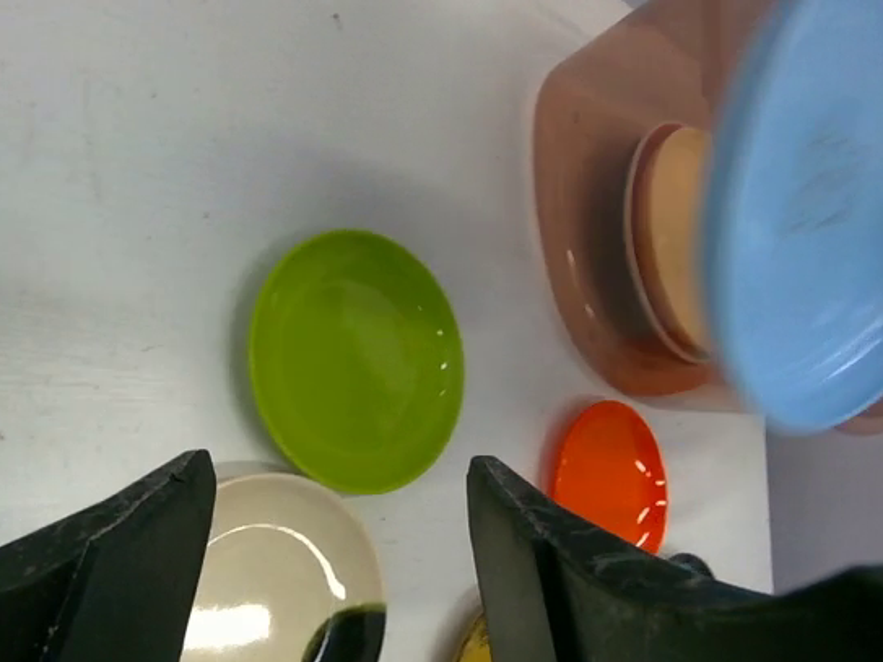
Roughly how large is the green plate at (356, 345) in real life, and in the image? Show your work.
True size ≈ 14.9 cm
Edges: (356, 231), (356, 492)
Size in pixels = 492 - 231 = 261 px
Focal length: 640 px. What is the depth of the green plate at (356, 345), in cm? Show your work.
Distance = focal length · true size / size in pixels = 640 · 14.9 / 261 = 36.5 cm
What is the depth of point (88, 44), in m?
0.301
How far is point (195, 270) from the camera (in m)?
0.324
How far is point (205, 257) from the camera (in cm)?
32.8
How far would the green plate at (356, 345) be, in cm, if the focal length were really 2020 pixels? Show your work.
Distance = focal length · true size / size in pixels = 2020 · 14.9 / 261 = 115.3 cm
